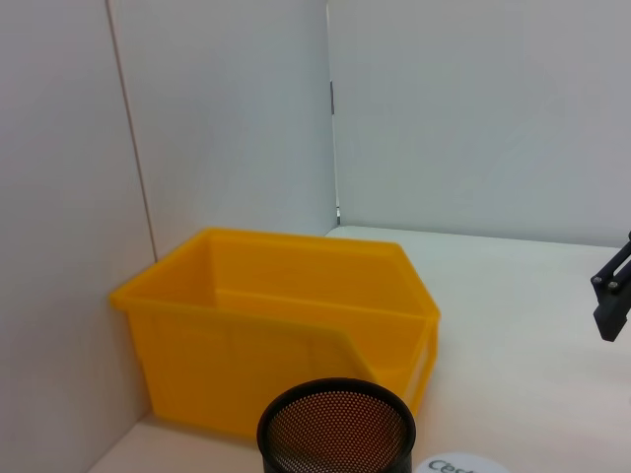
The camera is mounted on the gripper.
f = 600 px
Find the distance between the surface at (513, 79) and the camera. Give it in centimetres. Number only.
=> 71.6
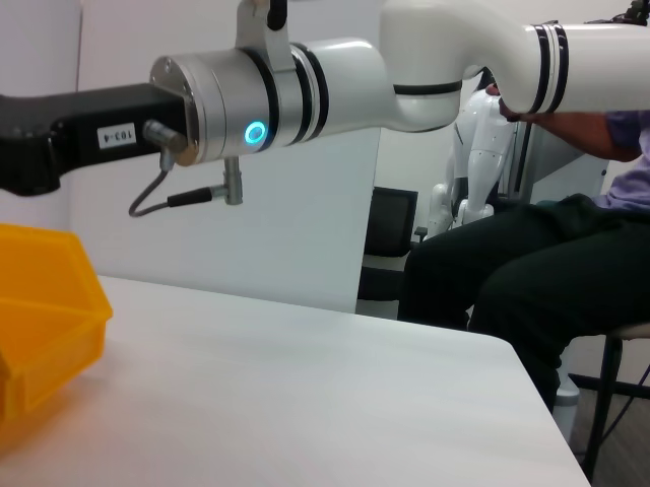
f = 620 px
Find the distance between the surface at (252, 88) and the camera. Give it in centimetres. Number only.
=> 40.2
